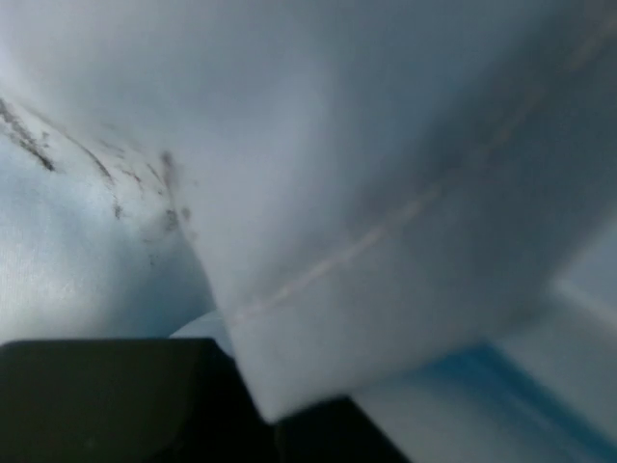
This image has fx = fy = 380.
Say the depth of the surface at (201, 355). Answer in inches. Leave out the unit.
1.5
camera to the surface at (68, 406) distance pls
Answer in inches. Leave out the unit.
1.2
Please report the distance between the lens and the surface at (53, 352). Answer in inches. Leave out the unit.
1.3
